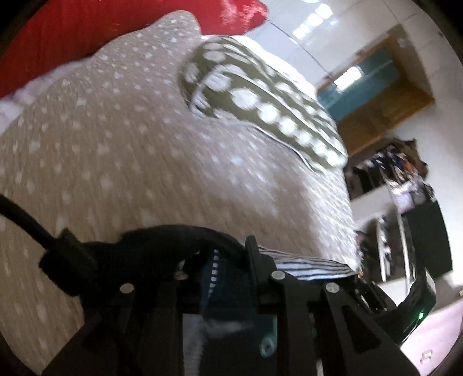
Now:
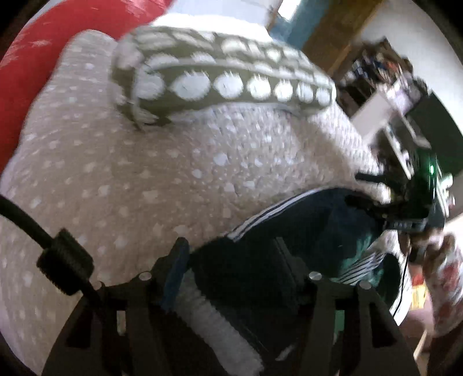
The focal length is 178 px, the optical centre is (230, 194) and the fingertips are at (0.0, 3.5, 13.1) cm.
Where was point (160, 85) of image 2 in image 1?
[225, 85]
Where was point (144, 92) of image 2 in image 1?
[212, 83]
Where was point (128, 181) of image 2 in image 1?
[164, 134]
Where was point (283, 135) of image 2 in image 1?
[287, 171]
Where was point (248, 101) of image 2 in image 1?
[274, 134]
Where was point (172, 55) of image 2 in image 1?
[243, 70]
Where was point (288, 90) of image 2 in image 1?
[307, 137]
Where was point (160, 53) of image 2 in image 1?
[236, 64]
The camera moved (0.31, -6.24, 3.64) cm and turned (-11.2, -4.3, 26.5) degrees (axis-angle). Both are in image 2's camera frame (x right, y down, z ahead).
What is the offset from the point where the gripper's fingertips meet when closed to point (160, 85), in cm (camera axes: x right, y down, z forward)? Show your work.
Match in image 1: (225, 85)
Lens distortion: large, but it has little effect on this depth
Without the rotation = (225, 85) rotated by (11.2, 4.3, -26.5) degrees = (175, 46)
Shift in y = 46 - 85 = -39 px
Pixels from centre = 46 - 194 = -148 px
Depth = (focal length * move down - pixels from centre * move ahead) / shift = (178 * (-6.24) - (-148) * 3.64) / (-39) = (-1110.72 - (-538.72)) / (-39) = -572 / (-39) = 14.7 cm
Right of the camera ~ -7.1 cm
Down from the camera ~ -11.2 cm
From the fingertips = (right, down, depth) - fingertips = (-7.1, -11.2, 14.7) - (0.0, 3.5, 13.1) = (-7.1, -14.7, 1.6) cm
Is that point where the fingertips would close? no
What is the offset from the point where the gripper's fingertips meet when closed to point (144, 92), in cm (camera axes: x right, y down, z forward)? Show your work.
Match in image 1: (212, 83)
Lens distortion: large, but it has little effect on this depth
Without the rotation = (212, 83) rotated by (11.2, 4.3, -26.5) degrees = (161, 52)
Shift in y = 52 - 92 = -40 px
Pixels from centre = 52 - 194 = -142 px
Depth = (focal length * move down - pixels from centre * move ahead) / shift = (178 * (-6.24) - (-142) * 3.64) / (-40) = (-1110.72 - (-516.88)) / (-40) = -593.84 / (-40) = 14.8 cm
Right of the camera ~ -9.0 cm
Down from the camera ~ -10.6 cm
From the fingertips = (right, down, depth) - fingertips = (-9.0, -10.6, 14.8) - (0.0, 3.5, 13.1) = (-9.0, -14.1, 1.7) cm
Is that point where the fingertips would close? no
